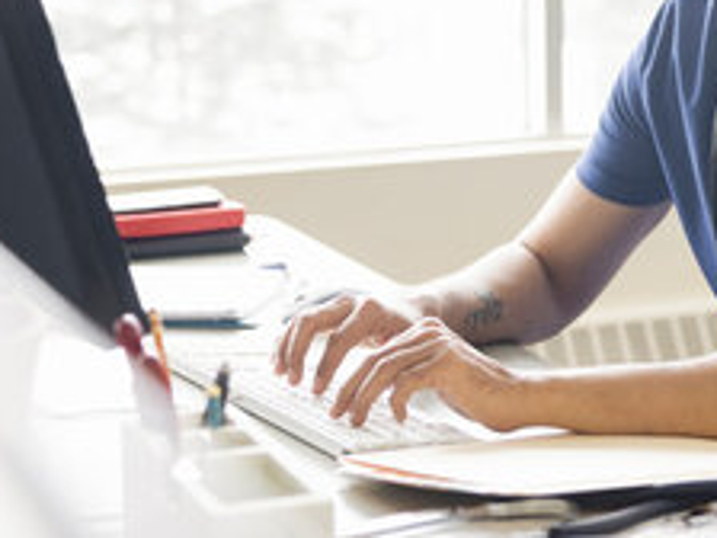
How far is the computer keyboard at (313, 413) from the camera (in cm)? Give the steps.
Edges: (177, 343), (475, 439)
Real span across the line of sight ~ 22.1 cm
Span in pixels = sqrt((475 - 177)**2 + (439 - 343)**2) = 313 px
Focal length ~ 1840 px
Depth = focal length * real span / span in pixels = 1840 * 22.1 / 313 = 129.9 cm
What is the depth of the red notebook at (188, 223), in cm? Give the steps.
Edges: (116, 229), (246, 215)
Real span across the line of sight ~ 13.4 cm
Span in pixels = sqrt((246 - 116)**2 + (229 - 215)**2) = 131 px
Depth = focal length * real span / span in pixels = 1840 * 13.4 / 131 = 188.2 cm
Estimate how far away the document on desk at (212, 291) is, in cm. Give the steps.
Edges: (137, 294), (292, 294)
Real span across the line of sight ~ 14.2 cm
Span in pixels = 292 - 137 = 155 px
Depth = focal length * real span / span in pixels = 1840 * 14.2 / 155 = 168.6 cm
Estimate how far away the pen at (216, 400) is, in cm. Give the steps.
Edges: (218, 365), (214, 429)
Real span across the line of sight ~ 3.0 cm
Span in pixels = sqrt((218 - 214)**2 + (429 - 365)**2) = 64 px
Depth = focal length * real span / span in pixels = 1840 * 3.0 / 64 = 86.2 cm
